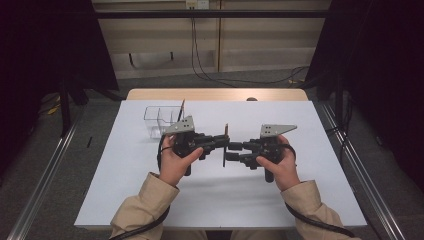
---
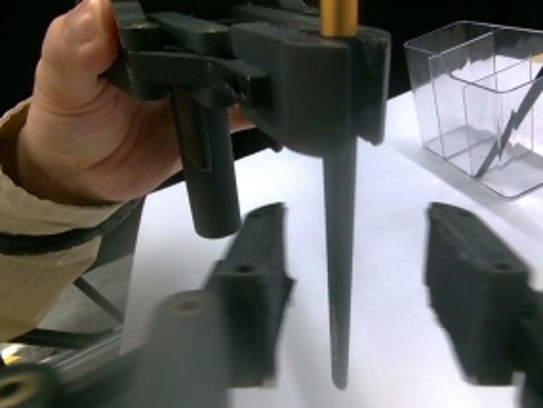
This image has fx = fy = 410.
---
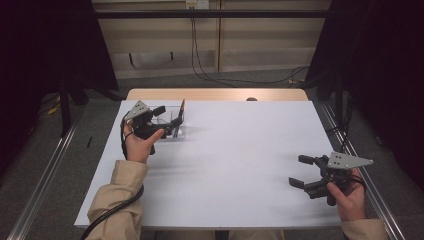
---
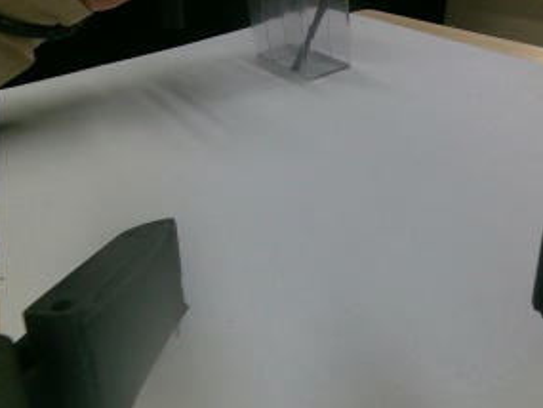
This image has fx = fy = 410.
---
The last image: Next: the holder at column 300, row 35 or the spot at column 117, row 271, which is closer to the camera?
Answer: spot at column 117, row 271
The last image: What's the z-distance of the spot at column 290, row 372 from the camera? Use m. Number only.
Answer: 0.185
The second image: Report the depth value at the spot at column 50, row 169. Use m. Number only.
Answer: 0.206
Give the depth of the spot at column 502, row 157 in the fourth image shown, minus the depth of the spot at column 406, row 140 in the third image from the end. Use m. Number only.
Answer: -0.125
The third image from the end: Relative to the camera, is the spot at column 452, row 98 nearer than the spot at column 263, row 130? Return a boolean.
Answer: False
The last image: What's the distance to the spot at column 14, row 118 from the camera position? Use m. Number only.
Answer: 0.482
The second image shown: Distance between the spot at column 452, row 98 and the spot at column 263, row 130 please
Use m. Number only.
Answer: 0.245
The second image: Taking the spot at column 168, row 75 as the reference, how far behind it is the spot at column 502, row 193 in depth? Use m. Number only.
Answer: 0.170
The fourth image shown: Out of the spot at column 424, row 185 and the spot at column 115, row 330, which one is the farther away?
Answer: spot at column 424, row 185
